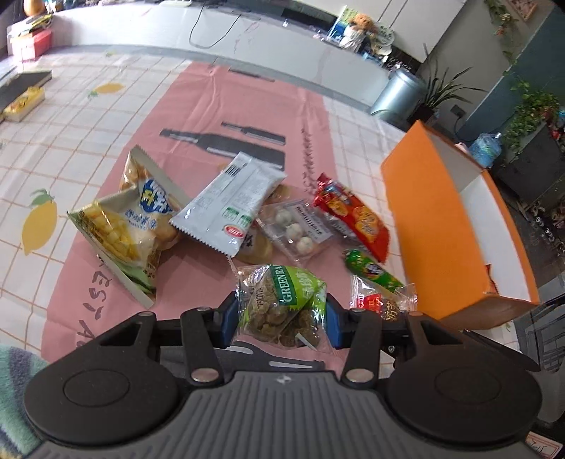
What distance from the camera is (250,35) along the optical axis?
126.6 cm

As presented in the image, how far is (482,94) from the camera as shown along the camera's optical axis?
5.336 feet

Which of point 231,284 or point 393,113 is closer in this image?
point 231,284

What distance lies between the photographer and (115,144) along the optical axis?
0.274 meters

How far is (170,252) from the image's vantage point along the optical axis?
9.19 inches

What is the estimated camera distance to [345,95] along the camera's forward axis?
5.348 ft

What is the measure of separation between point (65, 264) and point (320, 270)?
26.6cm

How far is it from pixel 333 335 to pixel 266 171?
221 mm

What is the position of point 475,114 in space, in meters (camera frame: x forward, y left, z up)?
(1.818, -1.846, 1.163)

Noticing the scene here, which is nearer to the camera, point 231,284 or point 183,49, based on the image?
point 231,284

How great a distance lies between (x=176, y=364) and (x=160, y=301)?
5.8cm

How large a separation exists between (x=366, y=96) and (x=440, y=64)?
2.558 feet

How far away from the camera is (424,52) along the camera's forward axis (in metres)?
1.436

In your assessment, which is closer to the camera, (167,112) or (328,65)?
(167,112)

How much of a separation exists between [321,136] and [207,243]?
310 millimetres

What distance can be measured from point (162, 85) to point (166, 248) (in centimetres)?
33.5

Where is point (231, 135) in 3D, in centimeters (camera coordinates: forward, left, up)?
(35.3, 7.3, 14.5)

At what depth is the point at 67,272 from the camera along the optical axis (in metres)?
0.181

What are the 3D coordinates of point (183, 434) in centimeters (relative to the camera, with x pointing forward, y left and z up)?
(3.8, 2.0, -3.9)

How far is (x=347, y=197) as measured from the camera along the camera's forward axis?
0.324 meters

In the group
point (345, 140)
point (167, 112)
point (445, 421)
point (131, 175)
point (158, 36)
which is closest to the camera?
point (445, 421)

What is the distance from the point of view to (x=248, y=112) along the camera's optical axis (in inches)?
15.63

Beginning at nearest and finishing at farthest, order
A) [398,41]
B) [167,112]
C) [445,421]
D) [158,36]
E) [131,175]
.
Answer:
[445,421]
[131,175]
[167,112]
[158,36]
[398,41]
